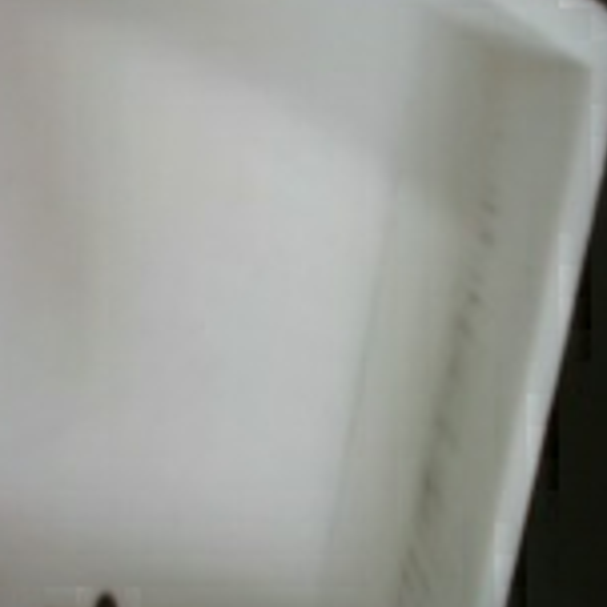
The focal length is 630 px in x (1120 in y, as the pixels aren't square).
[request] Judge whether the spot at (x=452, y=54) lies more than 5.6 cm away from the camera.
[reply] yep
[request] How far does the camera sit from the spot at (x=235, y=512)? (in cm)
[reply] 10.8
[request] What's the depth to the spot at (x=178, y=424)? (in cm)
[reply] 10.4
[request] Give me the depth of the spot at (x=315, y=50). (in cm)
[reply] 10.1
